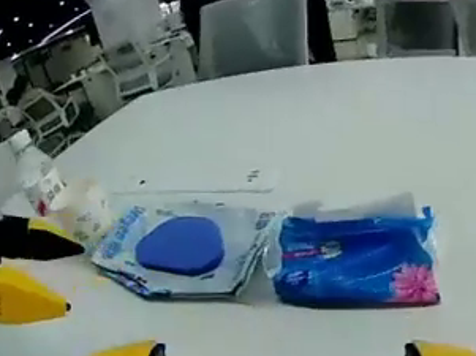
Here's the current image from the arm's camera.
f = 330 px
What distance separates the blue tissue packet @ [356, 261] from the camera?
=> around 10.2 in
Can you measure the small bottle @ [45, 187] to the blue tissue packet @ [356, 261]?
=> around 15.3 in
How wide is the blue tissue packet @ [356, 261] where the fingers would close on it?
=> around 2.7 in
Please report the distance between the lens and the small bottle @ [45, 187].
=> around 14.2 in
